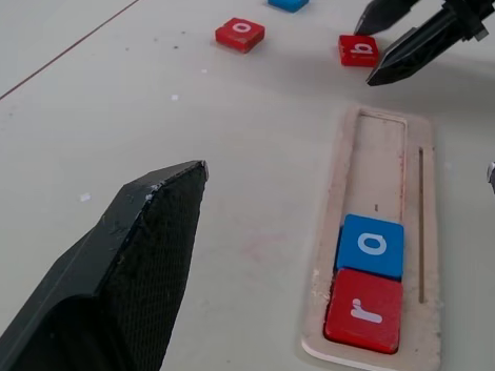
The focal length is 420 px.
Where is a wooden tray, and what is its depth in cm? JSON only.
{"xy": [384, 161], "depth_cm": 25.6}
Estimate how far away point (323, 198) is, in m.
0.24
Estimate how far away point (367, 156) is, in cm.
26.0
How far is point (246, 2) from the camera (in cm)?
38.5
